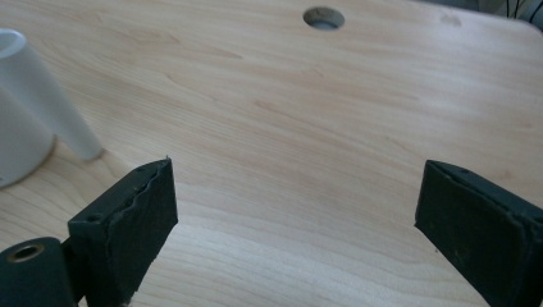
Q1. please estimate depth for the spot at pixel x=211, y=95
Reply in plain English.
A1. The depth is 25 cm.

Q2. What's the 3D distance the spot at pixel x=333, y=120 to the cup @ x=17, y=143? Reply in plain English.
A2. Somewhere around 23 cm.

Q3. The spot at pixel x=333, y=120 is it farther from camera than the spot at pixel x=366, y=250? (Y/N)
A3. Y

